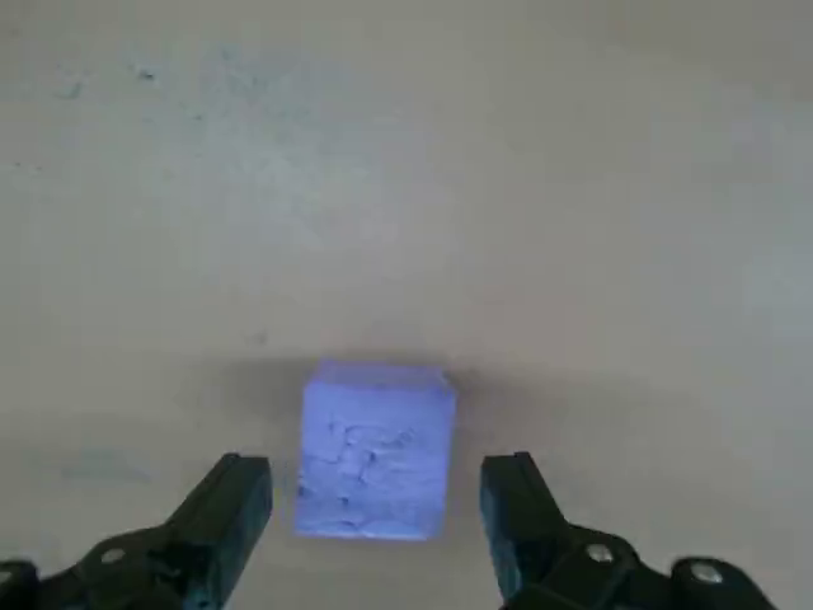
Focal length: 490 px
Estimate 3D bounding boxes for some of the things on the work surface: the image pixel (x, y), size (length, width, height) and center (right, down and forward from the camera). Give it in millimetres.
purple foam block: [376, 439]; [58, 54, 66]; [-13, 56, 211] mm

